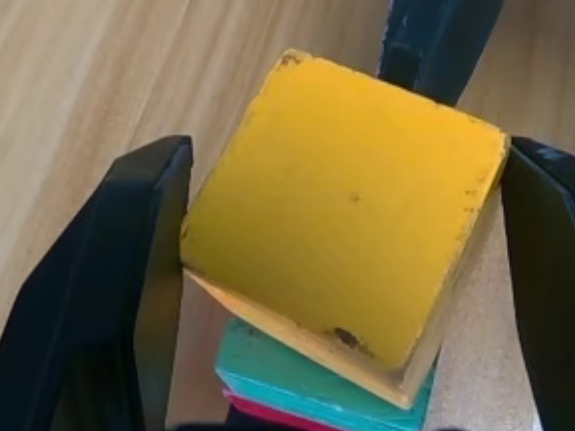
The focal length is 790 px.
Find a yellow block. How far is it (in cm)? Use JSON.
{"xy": [349, 205], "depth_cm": 11.6}
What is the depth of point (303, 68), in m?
0.129
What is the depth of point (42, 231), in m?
0.257
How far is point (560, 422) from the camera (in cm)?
9.6
